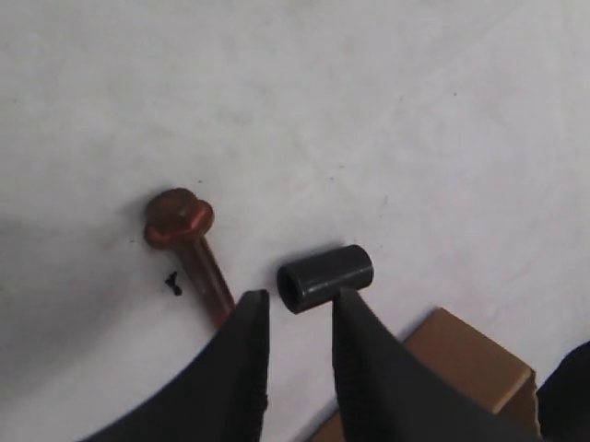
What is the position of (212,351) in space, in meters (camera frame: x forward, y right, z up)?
(0.093, -0.018, -0.031)

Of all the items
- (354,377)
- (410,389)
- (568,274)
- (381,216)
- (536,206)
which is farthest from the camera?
(568,274)

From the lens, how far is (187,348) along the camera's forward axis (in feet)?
0.553

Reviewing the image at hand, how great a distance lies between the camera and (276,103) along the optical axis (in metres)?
0.153

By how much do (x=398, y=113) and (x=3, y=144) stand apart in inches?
5.37

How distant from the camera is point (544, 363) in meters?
0.357

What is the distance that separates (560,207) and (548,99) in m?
0.078

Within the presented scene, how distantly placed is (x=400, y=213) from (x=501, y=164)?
6.9 centimetres

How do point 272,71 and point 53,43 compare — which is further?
point 272,71

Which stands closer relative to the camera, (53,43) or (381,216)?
(53,43)

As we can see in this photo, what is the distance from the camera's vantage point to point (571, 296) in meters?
0.336

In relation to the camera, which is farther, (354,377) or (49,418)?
(49,418)

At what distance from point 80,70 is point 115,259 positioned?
5.7 centimetres

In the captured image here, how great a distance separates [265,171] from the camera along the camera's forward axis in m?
0.160

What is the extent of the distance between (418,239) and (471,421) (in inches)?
6.12

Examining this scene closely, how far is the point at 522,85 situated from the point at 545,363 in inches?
9.60

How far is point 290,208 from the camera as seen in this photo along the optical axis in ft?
0.563

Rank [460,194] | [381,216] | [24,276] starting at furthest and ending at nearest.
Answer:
1. [460,194]
2. [381,216]
3. [24,276]

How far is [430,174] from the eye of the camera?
20.8 centimetres

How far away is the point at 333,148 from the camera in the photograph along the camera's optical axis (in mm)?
173

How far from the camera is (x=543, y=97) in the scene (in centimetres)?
23.4

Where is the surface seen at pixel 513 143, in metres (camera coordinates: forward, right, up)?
(0.234, 0.110, 0.030)

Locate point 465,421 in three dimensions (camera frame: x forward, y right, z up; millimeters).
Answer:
(69, 25, -34)
